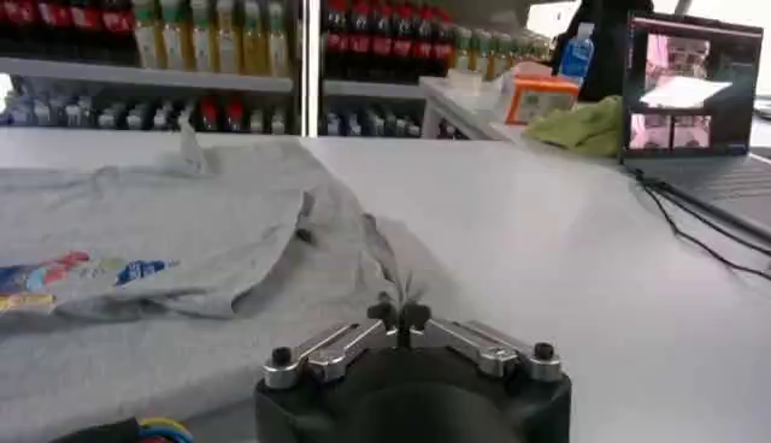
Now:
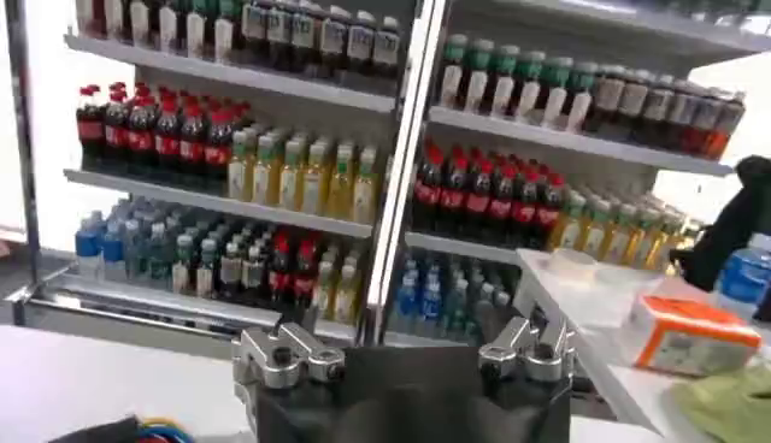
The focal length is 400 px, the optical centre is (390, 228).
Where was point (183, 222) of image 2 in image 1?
[96, 105]
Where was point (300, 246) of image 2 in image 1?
[226, 112]
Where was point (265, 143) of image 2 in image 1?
[168, 5]
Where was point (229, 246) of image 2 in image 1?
[156, 119]
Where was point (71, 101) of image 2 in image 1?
out of view
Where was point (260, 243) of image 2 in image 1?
[186, 115]
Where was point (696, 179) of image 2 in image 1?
[557, 8]
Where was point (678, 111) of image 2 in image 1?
out of view
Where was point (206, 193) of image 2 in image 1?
[116, 65]
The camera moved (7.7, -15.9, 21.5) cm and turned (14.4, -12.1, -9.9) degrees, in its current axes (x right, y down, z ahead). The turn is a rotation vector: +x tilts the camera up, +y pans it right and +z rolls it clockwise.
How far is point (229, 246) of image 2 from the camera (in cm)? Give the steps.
In image 1: (156, 119)
Lens distortion: small
Without the rotation = (156, 119) rotated by (-14.4, 12.1, 9.9) degrees = (276, 200)
Shift in x = 276 − 229 = 47 px
Pixels from centre = 276 − 390 = -114 px
Depth = (focal length × move right − pixels from centre × move ahead) ÷ shift = (400 × 7.7 − (-114) × 21.5) ÷ 47 = (3080 − (-2451)) ÷ 47 = 5531 ÷ 47 = 117.7 cm
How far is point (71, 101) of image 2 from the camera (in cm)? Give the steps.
In image 1: out of view, so can't triangulate
Depth by eye ≈ 170.1 cm
